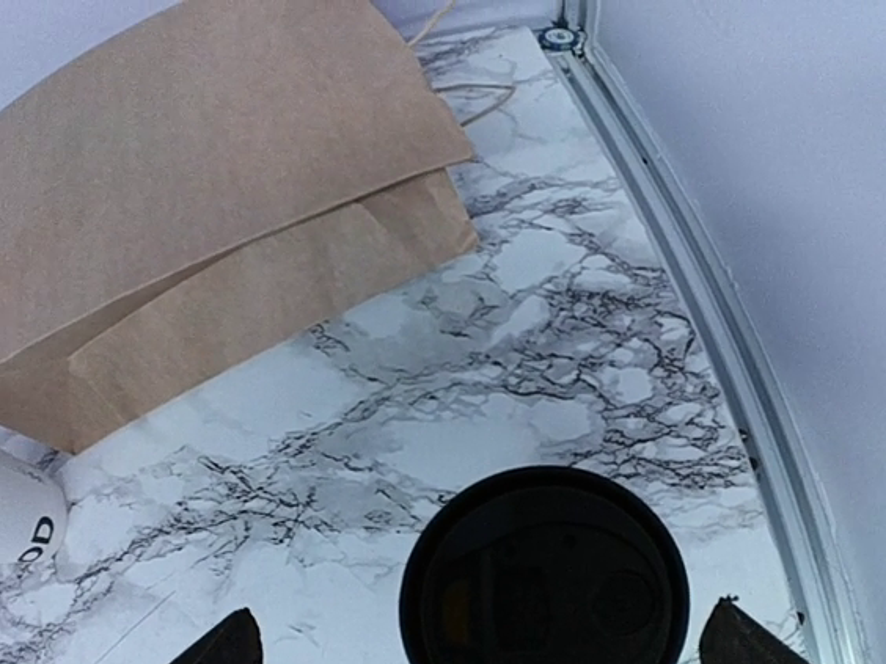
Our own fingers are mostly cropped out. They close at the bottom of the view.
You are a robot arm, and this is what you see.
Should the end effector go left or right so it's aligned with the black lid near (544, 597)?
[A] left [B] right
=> [B]
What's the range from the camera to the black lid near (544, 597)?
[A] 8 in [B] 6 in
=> [B]
